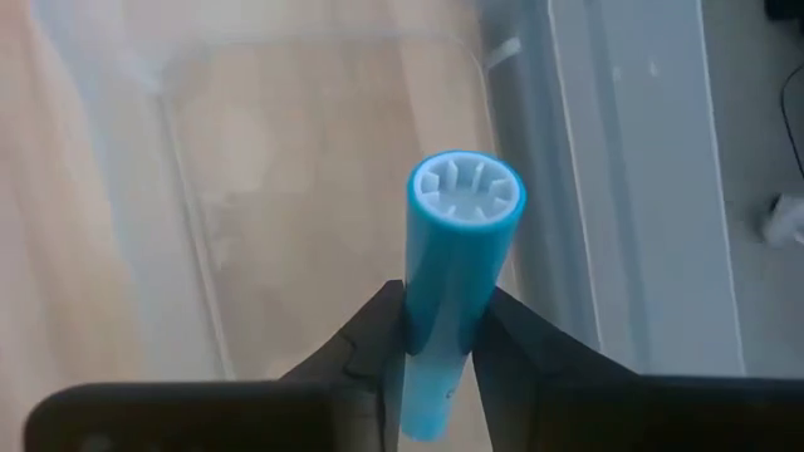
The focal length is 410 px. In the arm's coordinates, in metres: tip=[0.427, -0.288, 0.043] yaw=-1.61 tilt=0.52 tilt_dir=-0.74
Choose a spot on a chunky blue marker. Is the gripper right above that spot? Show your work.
Chunky blue marker: pixel (459, 263)
Spot straight below the gripper: (379, 280)
Error right in the image ~ -0.012 m, after correcting for the viewing angle (in raw pixels, the point is right of the landing spot)
Error up in the image ~ 0.012 m
Image right, in the arm's axes = (cos(yaw), sin(yaw)) = (cos(-1.61), sin(-1.61)) = (-0.039, -0.999)
Image up, in the arm's axes = (-sin(yaw), cos(yaw)) = (0.999, -0.039)
Move = error right * image right + error up * image up = -0.012 * (-0.039, -0.999) + 0.012 * (0.999, -0.039) = (0.012, 0.012) m
Target = tip + move = (0.427, -0.288) + (0.012, 0.012) = (0.439, -0.276) m
Length of the move = sqrt(0.012**2 + 0.012**2) = 0.017 m
Lined up (within 0.02 m)? 0.017 < 0.02, so yes
